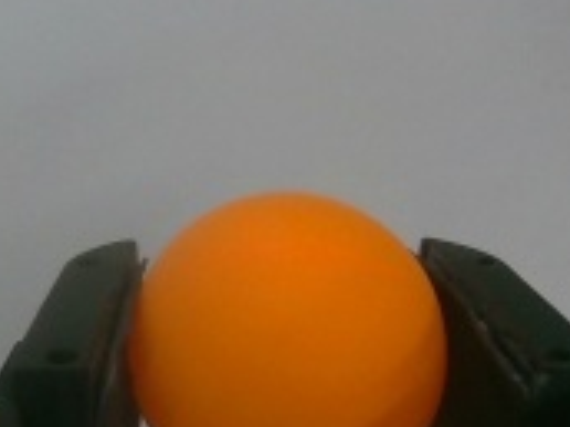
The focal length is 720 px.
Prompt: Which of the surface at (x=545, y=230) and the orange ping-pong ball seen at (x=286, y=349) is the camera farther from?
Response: The surface at (x=545, y=230).

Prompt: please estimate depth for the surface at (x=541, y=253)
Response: 23.0 centimetres.

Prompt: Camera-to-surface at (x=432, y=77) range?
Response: 26.5 centimetres.

